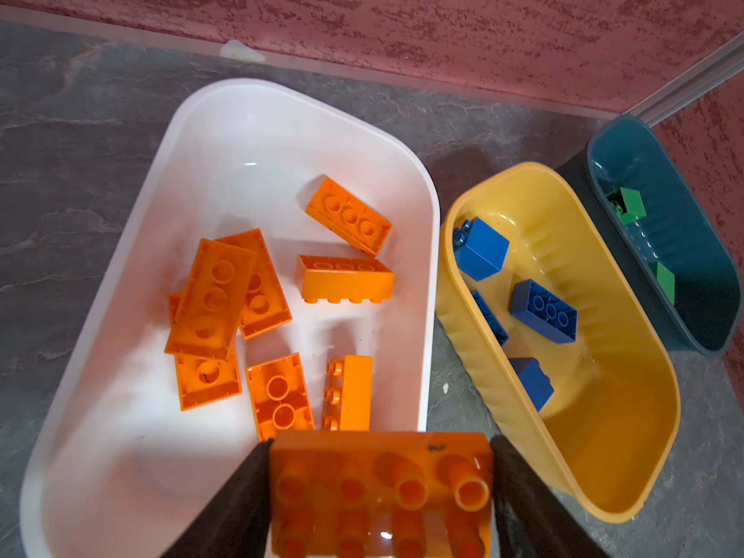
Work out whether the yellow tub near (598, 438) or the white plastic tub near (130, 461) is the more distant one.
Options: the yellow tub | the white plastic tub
the yellow tub
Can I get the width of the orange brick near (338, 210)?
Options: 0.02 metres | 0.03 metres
0.03 metres
